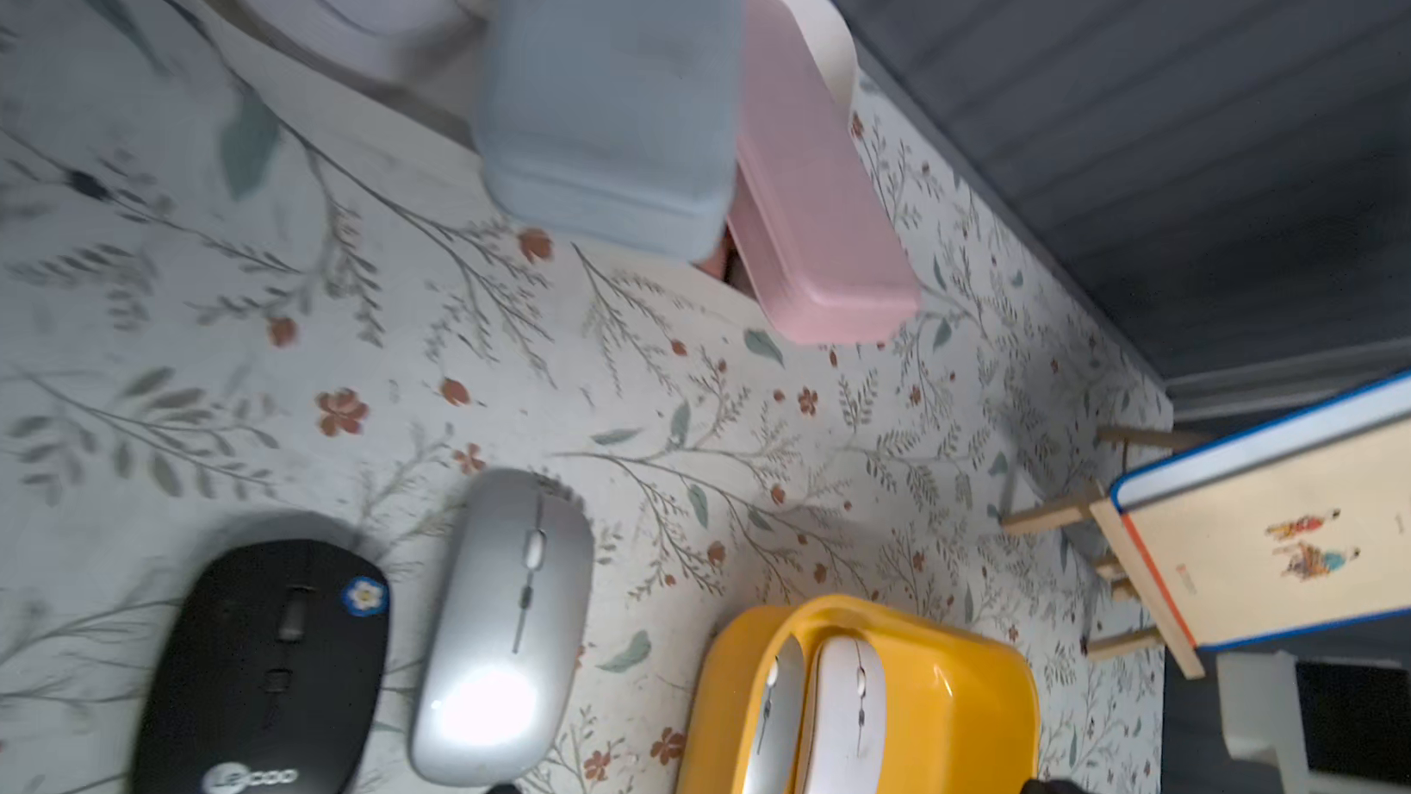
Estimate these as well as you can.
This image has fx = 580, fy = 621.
Width across the silver-grey computer mouse located at x=496, y=678, please. In cm, please. 5.3 centimetres.
